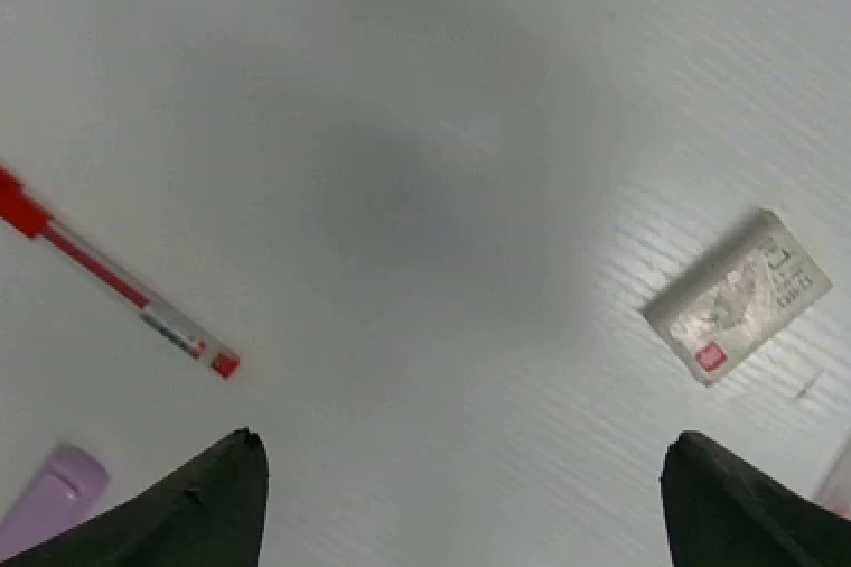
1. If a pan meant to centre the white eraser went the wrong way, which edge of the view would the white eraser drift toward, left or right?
right
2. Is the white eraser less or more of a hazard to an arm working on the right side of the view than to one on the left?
more
